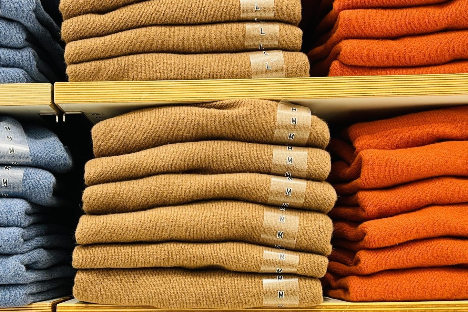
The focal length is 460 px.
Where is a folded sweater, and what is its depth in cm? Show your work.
Position in the image: (199, 257)
Edge pixels: (73, 254), (328, 262)
Size in the image = sqrt((328 - 73)^2 + (262 - 254)^2) = 255 px
Real size ≈ 30.6 cm
Depth = focal length * real size / size in the image = 460 * 30.6 / 255 = 55.2 cm
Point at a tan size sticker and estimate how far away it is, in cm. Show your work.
Position in the image: (292, 124)
Edge pixels: (291, 104), (293, 144)
Size in the image = sqrt((293 - 291)^2 + (144 - 104)^2) = 40 px
Real size ≈ 5.0 cm
Depth = focal length * real size / size in the image = 460 * 5.0 / 40 = 57.5 cm
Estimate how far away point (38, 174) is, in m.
0.575
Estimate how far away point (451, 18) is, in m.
0.573
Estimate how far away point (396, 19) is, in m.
0.576
